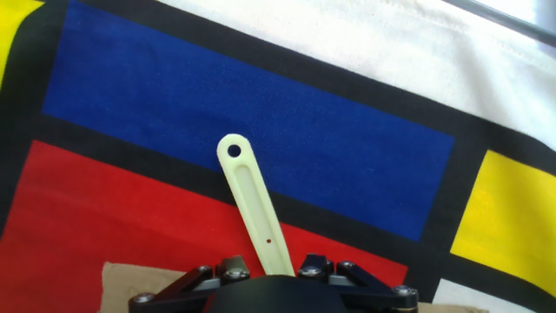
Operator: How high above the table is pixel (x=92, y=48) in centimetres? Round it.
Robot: Its height is 0 cm.
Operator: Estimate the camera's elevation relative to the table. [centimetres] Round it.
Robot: It's 29 cm up.
